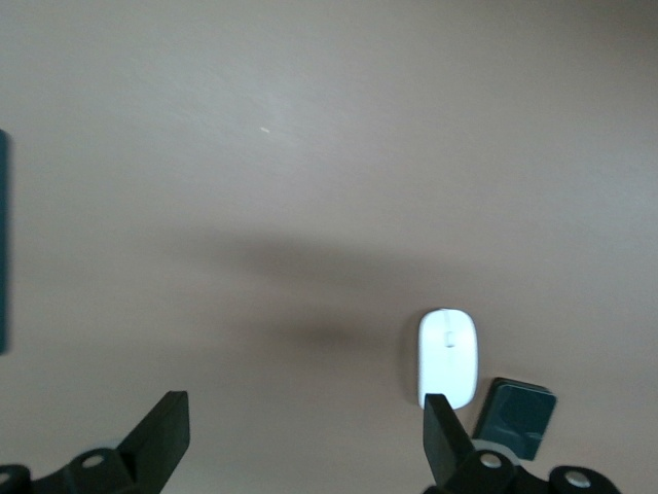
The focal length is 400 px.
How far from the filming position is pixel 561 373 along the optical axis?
441mm

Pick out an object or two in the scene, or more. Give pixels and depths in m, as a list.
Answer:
- mouse (447,356): 0.399 m

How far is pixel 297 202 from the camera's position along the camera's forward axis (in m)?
0.377

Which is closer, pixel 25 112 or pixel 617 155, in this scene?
pixel 25 112

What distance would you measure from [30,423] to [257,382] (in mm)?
223

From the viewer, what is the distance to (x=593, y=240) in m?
0.416

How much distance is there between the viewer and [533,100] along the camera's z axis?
383 mm

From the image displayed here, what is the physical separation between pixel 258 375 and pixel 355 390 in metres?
0.102

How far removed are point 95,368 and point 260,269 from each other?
0.620ft

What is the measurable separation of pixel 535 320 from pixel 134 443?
416mm

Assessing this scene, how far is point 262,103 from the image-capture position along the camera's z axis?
0.358m

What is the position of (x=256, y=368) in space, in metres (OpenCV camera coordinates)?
(-0.077, 0.119, 0.402)

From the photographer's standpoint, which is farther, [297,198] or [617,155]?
[617,155]

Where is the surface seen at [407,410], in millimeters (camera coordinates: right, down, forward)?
(81, 171, 429)

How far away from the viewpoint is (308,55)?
13.96 inches

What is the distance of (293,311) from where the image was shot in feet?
1.298

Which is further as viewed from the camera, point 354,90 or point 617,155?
point 617,155

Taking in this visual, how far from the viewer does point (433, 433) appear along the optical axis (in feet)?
0.436
